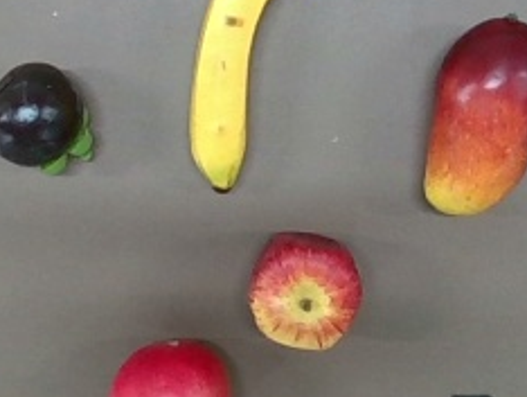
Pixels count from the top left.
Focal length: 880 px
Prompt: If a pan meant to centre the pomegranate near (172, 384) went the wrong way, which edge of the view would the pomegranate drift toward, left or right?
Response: left

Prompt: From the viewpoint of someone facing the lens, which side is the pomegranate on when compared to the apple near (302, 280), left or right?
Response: right

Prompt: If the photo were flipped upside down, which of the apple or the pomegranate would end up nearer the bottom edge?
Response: the apple

